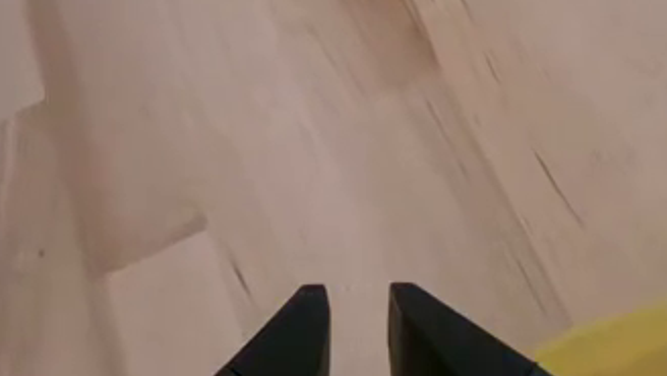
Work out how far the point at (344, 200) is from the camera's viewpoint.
213 mm
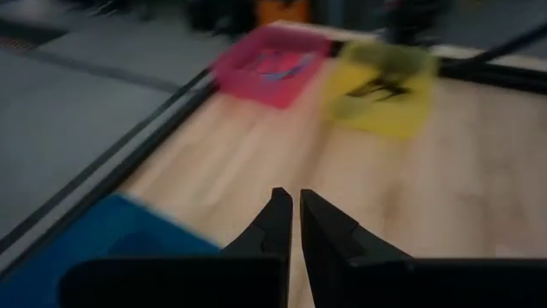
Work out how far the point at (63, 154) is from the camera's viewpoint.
1657 mm
